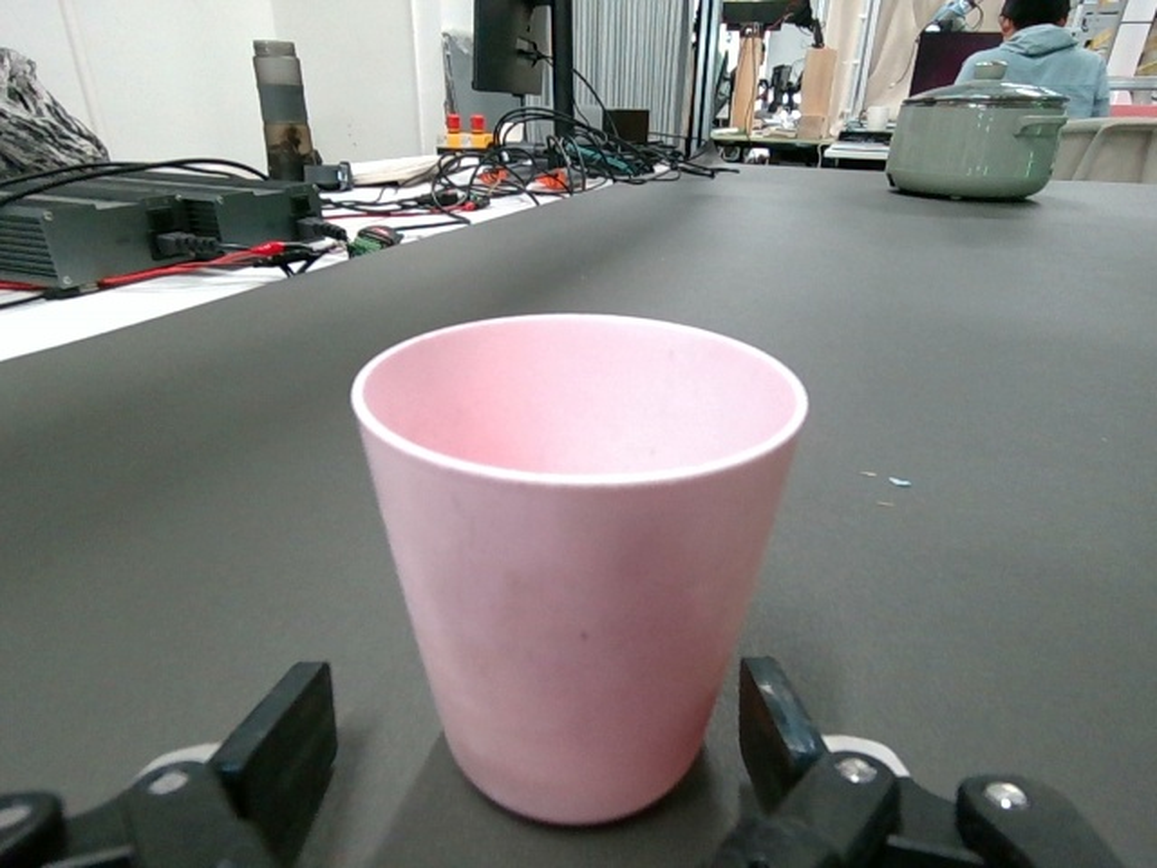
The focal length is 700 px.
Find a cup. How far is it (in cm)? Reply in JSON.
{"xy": [579, 552], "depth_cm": 9.4}
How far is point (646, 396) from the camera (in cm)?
15.3
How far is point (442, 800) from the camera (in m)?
0.14
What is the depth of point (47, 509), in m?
0.23
